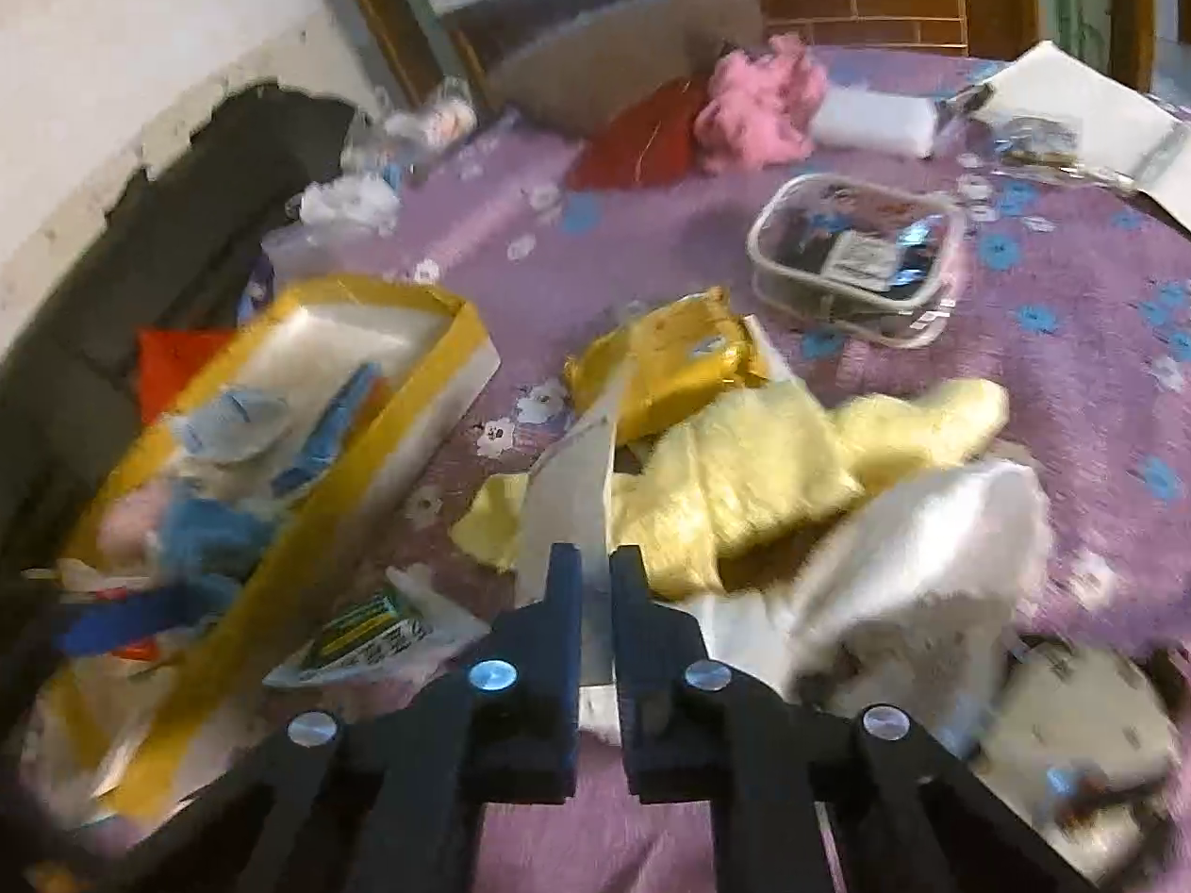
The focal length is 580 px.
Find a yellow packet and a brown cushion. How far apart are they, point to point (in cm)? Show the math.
Yellow packet: at (686, 352), depth ≈ 21.1 cm
Brown cushion: at (602, 62), depth ≈ 41.0 cm
Difference in the image plane ≈ 26.1 cm
Depth difference = 41.0 - 21.1 = 19.9 cm
Total distance = √(difference in the image plane² + depth difference²) = √(26.1² + 19.9²) = 32.8 cm
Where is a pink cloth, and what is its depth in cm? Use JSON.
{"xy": [764, 101], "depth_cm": 34.6}
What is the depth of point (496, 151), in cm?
46.7
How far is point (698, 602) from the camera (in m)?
0.142
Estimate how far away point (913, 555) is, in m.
0.117
